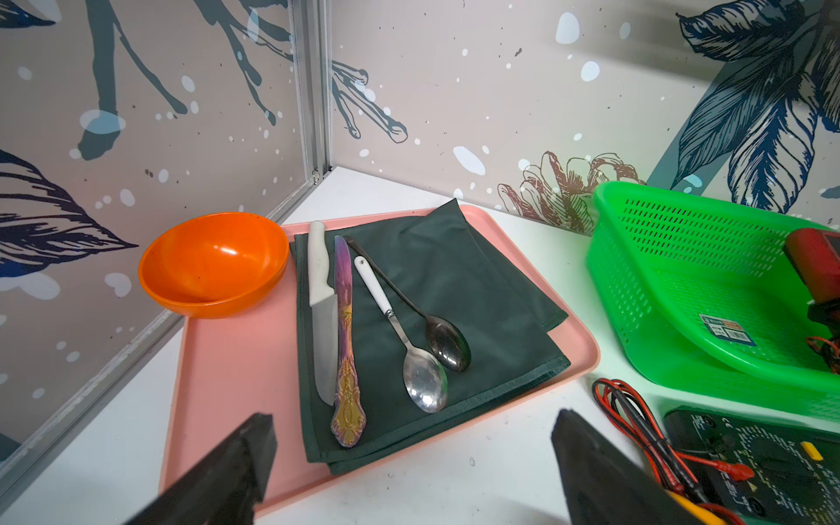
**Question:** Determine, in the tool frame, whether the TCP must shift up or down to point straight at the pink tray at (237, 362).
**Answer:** down

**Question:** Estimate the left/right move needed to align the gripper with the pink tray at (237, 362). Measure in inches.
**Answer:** 5.9 in to the left

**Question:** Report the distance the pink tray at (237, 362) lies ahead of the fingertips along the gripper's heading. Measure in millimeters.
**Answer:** 123 mm

